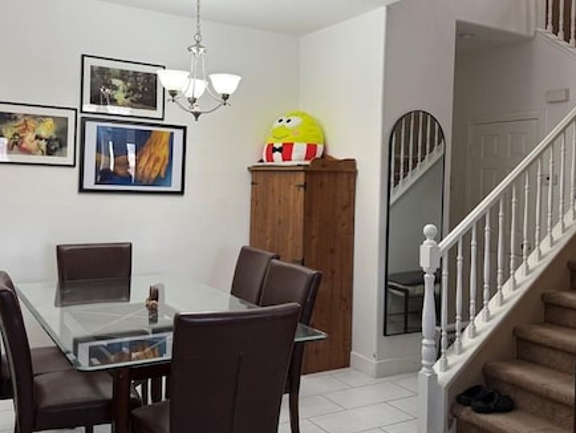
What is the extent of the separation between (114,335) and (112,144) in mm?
2160

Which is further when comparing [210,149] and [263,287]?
[210,149]

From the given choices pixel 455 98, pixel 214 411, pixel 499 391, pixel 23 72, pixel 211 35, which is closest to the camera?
pixel 214 411

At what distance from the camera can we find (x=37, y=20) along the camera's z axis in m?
4.04

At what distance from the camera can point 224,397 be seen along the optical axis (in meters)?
2.08

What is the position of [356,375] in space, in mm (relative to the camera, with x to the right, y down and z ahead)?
(508, 1178, 4483)

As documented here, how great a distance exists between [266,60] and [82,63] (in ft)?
5.05

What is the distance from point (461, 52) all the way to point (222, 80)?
356 cm

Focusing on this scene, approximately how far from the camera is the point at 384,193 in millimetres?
4400

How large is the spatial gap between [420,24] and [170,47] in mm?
1948

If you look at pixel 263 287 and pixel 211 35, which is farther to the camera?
pixel 211 35

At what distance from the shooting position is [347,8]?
4.31 m

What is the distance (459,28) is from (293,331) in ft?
12.4

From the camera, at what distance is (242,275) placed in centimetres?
378

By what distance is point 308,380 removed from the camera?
4.33 m

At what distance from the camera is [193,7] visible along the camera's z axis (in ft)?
14.2

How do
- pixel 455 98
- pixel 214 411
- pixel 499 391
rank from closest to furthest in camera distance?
1. pixel 214 411
2. pixel 499 391
3. pixel 455 98

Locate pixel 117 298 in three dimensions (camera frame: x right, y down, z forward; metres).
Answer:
(-0.95, 0.45, 3.30)

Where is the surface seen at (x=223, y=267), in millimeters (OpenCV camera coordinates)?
(-530, 416, 4863)

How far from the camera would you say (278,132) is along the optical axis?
15.6 feet

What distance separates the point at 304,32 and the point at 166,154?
1621 mm

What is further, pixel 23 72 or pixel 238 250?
pixel 238 250

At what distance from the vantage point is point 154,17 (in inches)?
175
